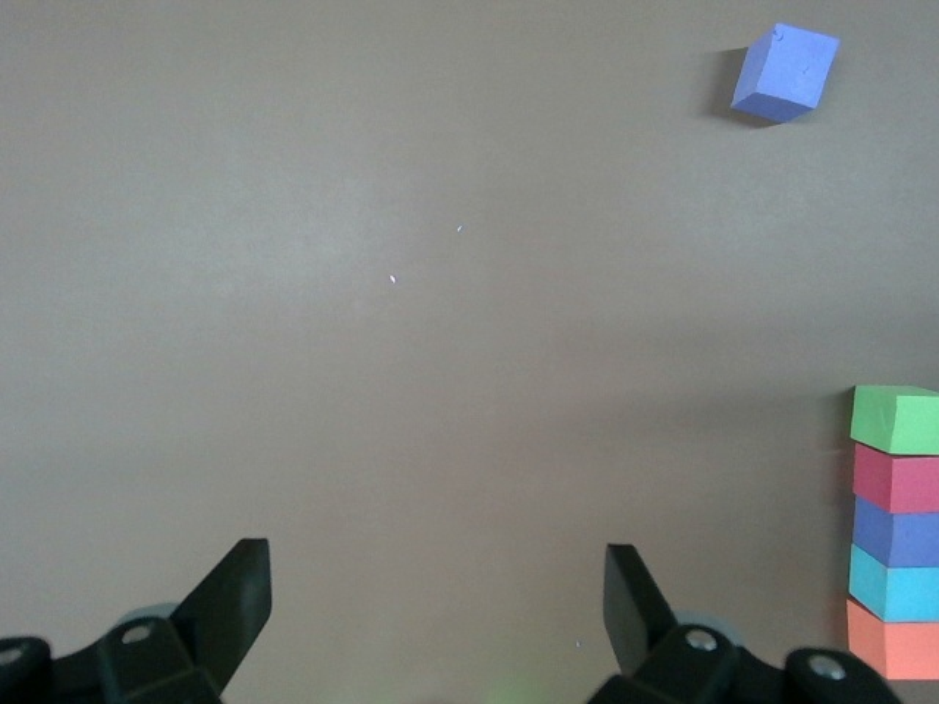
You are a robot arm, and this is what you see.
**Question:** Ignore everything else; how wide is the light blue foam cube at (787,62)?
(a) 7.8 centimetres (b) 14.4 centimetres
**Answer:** (a) 7.8 centimetres

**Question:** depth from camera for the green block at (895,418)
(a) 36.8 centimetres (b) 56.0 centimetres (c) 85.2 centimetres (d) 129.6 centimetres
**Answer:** (b) 56.0 centimetres

